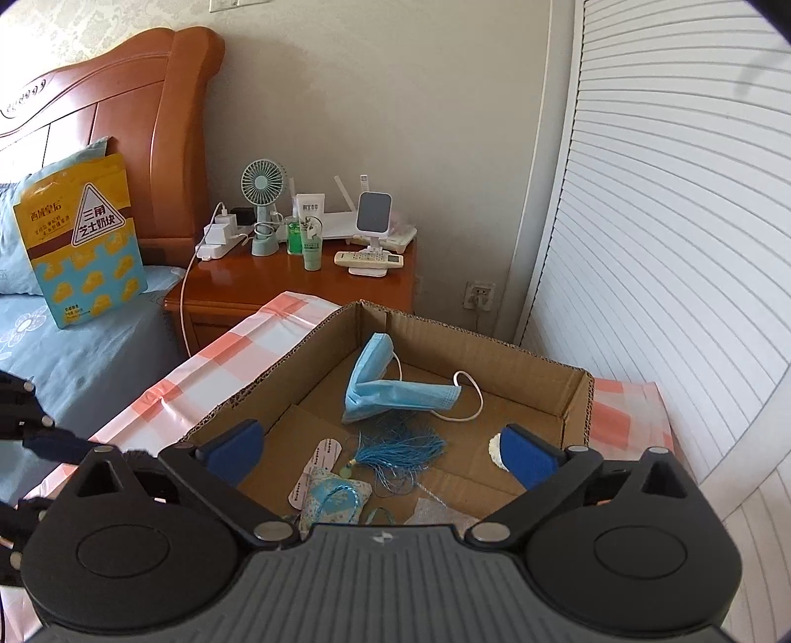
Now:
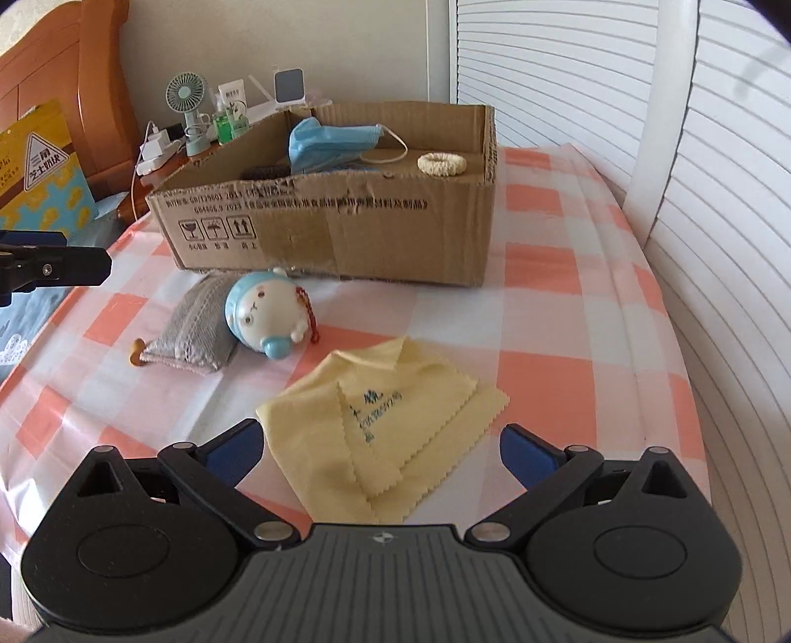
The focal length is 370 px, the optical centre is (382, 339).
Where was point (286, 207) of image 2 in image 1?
hidden
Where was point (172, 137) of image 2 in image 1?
[240, 223]
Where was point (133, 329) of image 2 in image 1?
hidden
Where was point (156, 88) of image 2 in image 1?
[237, 158]
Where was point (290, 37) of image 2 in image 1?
[387, 143]
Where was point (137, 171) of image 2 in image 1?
[197, 254]
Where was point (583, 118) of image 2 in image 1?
[679, 366]
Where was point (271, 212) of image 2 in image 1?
hidden
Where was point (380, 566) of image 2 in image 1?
on the gripper
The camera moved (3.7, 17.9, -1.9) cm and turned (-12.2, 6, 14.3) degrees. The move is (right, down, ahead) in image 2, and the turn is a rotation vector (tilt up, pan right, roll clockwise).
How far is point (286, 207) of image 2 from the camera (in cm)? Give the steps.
Match in image 1: hidden, so can't triangulate
Estimated depth ≈ 21.5 cm
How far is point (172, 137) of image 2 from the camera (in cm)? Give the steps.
Match in image 1: (240, 223)
Lens distortion: too large to triangulate
Estimated depth ≈ 73.3 cm
